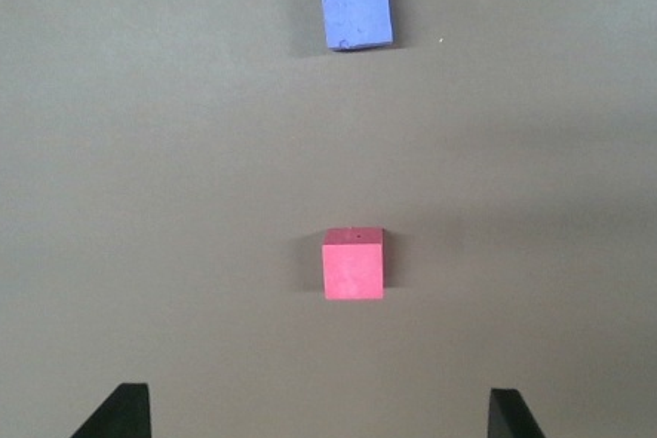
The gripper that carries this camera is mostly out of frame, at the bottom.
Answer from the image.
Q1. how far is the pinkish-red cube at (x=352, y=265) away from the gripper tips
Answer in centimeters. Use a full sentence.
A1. The straight-line distance between the gripper tips and the pinkish-red cube at (x=352, y=265) is 41.9 centimeters.

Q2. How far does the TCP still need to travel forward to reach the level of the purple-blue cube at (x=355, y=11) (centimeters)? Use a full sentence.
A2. The forward offset of the purple-blue cube at (x=355, y=11) from the gripper's fingertips along the gripper's pointing direction is 38.1 centimeters.

